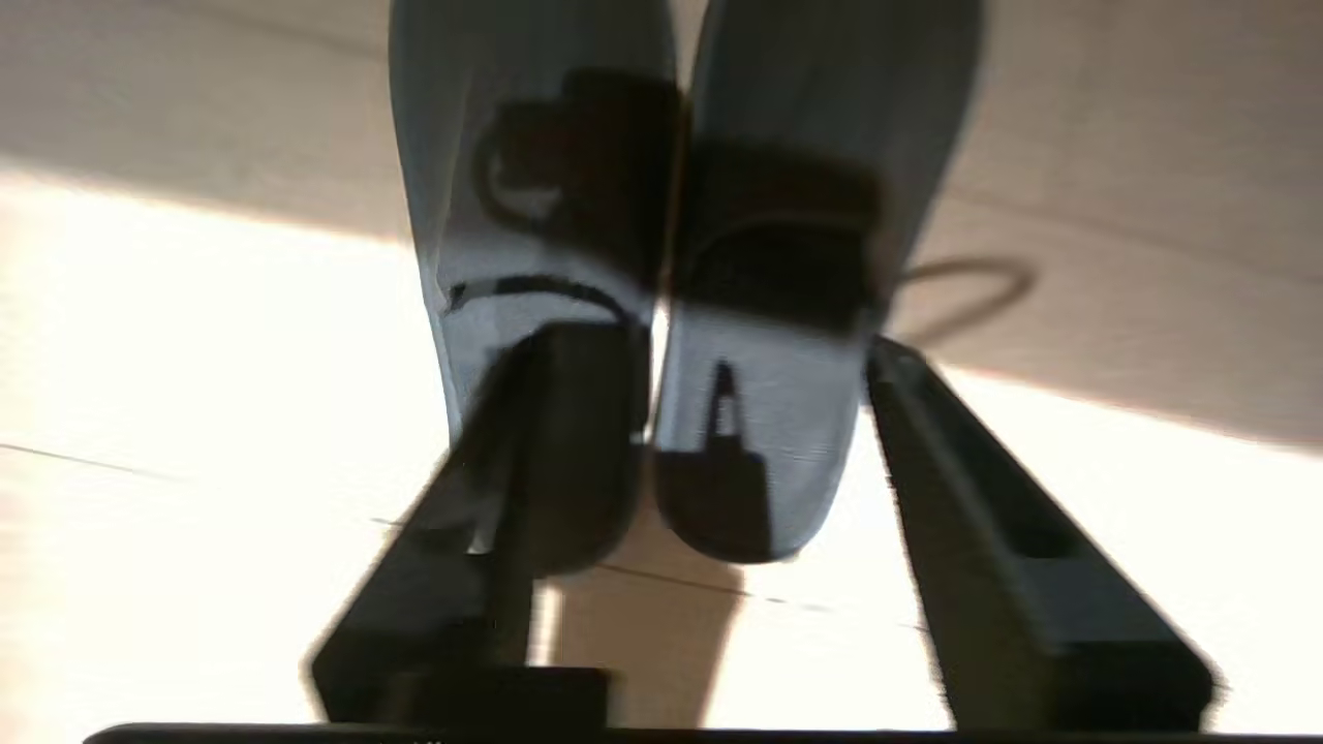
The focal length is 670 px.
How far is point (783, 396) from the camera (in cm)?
25.9
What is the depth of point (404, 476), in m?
0.285
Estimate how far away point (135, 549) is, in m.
0.288
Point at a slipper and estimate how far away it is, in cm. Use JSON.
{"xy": [833, 79], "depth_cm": 25.0}
